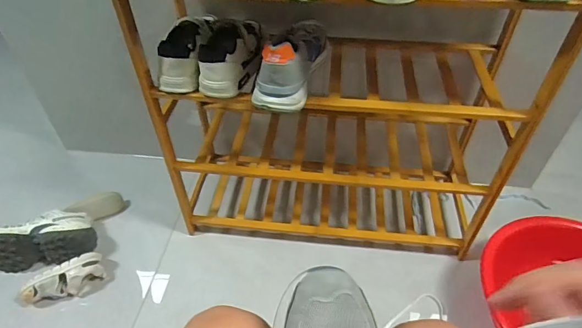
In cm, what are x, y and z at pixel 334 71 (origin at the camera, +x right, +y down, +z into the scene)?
(8.6, -18.5, 78.7)

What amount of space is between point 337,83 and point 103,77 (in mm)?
722

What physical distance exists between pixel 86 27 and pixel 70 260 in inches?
23.38

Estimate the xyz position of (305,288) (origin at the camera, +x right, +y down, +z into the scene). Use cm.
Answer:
(1.3, 11.4, 36.0)

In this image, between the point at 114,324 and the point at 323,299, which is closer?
the point at 323,299

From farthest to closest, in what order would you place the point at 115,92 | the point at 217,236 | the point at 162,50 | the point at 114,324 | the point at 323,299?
the point at 115,92, the point at 217,236, the point at 114,324, the point at 162,50, the point at 323,299

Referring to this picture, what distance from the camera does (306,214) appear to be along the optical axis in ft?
3.535

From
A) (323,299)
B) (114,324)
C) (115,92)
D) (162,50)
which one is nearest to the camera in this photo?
(323,299)

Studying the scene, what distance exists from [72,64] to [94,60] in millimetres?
69

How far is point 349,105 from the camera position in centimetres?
69.9

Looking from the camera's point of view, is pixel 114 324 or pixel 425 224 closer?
pixel 114 324

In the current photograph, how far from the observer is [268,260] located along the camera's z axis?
92.1 cm

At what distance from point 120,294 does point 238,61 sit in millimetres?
620

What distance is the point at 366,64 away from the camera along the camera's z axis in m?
0.792

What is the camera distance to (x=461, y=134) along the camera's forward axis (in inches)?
38.76

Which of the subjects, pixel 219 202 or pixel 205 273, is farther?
pixel 219 202

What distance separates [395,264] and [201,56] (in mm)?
634

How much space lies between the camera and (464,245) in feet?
3.049

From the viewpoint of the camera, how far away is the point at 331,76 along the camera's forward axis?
30.52 inches

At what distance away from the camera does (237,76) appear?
2.276ft

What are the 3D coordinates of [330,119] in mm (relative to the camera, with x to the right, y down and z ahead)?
(96, -108, 960)

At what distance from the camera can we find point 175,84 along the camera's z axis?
706 mm

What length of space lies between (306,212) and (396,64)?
1.557 feet
